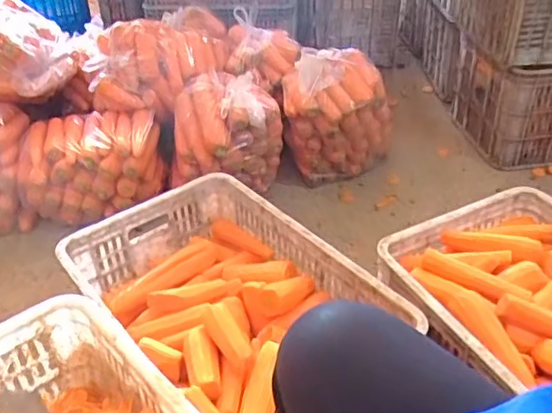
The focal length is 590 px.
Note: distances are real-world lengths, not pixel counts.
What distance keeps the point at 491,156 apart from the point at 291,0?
3.289 feet

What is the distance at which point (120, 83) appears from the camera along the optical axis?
148.8cm

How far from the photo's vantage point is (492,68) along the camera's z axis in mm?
1580

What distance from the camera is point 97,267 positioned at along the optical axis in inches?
41.08

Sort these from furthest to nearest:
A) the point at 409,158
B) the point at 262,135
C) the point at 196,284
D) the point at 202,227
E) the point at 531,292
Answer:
the point at 409,158 → the point at 262,135 → the point at 202,227 → the point at 196,284 → the point at 531,292

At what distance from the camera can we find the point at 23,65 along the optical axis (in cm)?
143.7

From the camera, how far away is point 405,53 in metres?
2.271

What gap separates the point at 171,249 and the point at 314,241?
31.5 cm

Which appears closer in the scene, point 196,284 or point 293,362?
point 293,362

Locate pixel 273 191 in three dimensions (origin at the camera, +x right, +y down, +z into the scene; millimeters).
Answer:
(-8, -40, 1520)

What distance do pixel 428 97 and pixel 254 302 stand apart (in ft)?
4.333

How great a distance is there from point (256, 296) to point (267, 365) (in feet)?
0.435

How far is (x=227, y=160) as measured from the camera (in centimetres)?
136.2

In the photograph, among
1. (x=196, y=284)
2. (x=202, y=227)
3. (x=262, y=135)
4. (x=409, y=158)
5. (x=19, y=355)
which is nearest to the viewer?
(x=19, y=355)

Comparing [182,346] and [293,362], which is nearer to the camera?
[293,362]

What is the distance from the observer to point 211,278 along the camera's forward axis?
1033 mm

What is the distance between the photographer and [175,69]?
1.547 meters

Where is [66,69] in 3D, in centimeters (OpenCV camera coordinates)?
(-55.2, -36.1, 151.8)

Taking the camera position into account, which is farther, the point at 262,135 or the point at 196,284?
the point at 262,135

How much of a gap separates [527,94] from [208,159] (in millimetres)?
799

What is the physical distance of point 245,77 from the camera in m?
1.388

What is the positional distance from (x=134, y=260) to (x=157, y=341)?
0.822 feet

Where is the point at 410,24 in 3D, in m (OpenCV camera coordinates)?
(0.539, -0.731, 2.385)
